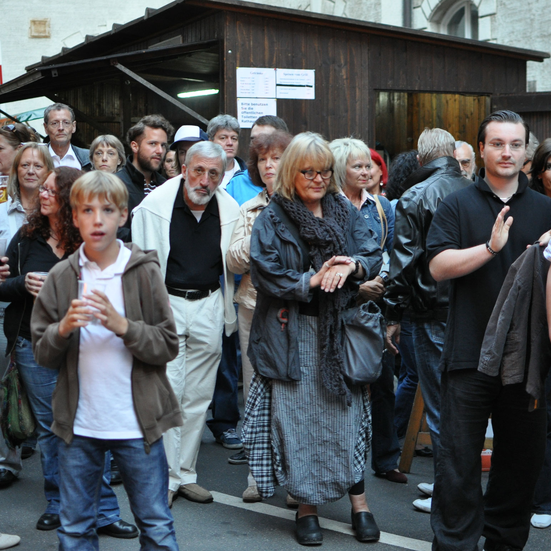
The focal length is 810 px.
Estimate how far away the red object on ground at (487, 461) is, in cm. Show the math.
Edge pixels: (487, 449), (484, 471)
Actual size ≈ 14.6 cm
Size in the image = √((487 - 484)² + (471 - 449)²) = 22 px
Depth = focal length × actual size / size in the image = 810 × 14.6 / 22 = 537.5 cm
